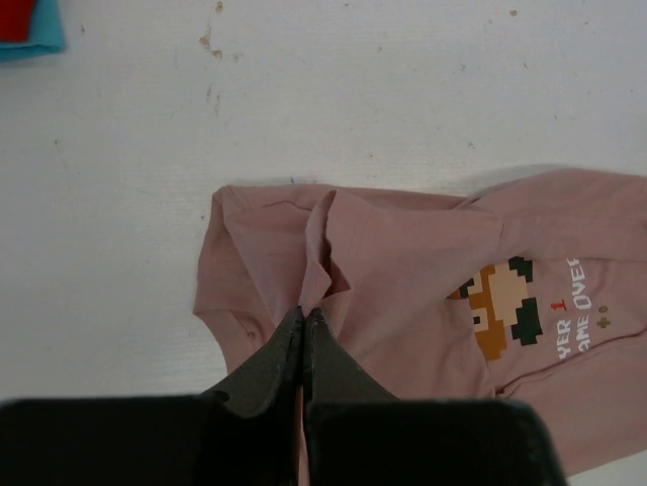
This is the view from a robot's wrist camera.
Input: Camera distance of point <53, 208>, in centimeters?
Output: I'd say 30.3 centimeters.
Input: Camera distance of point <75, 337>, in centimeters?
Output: I'd say 30.7 centimeters.
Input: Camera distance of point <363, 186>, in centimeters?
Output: I'd say 33.3 centimeters.
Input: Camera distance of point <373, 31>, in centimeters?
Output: I'd say 33.3 centimeters.
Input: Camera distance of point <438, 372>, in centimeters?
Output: I'd say 33.4 centimeters.
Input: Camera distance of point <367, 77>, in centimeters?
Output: I'd say 33.3 centimeters.
